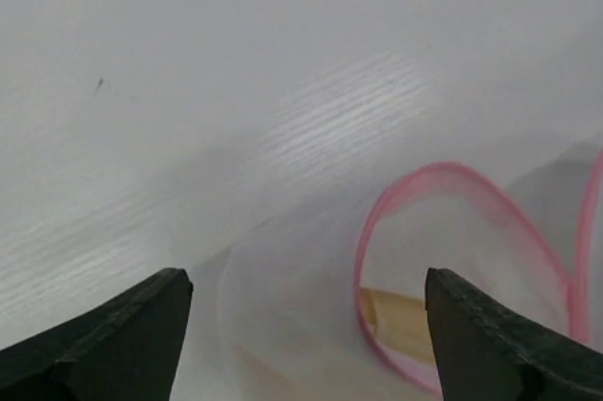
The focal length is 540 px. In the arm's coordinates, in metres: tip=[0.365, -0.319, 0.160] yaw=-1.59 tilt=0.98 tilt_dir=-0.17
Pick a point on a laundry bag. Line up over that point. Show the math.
Laundry bag: at (324, 334)
Where the gripper would land: (261, 268)
Gap right in the image ≈ 0.034 m
Gap up in the image ≈ -0.036 m
Image right, in the arm's axes = (cos(yaw), sin(yaw)) = (cos(-1.59), sin(-1.59)) = (-0.019, -1.000)
Image up, in the arm's axes = (-sin(yaw), cos(yaw)) = (1.000, -0.019)
Move = gap right × image right + gap up × image up = 0.034 × (-0.019, -1.000) + (-0.036) × (1.000, -0.019) = (-0.037, -0.033) m
Goal = tip + move = (0.365, -0.319) + (-0.037, -0.033) = (0.328, -0.352) m
Distance to move = √((-0.037)² + (-0.033)²) = 0.050 m
Lined up to begin with (within 0.02 m)? 0.050 ≥ 0.02, so no
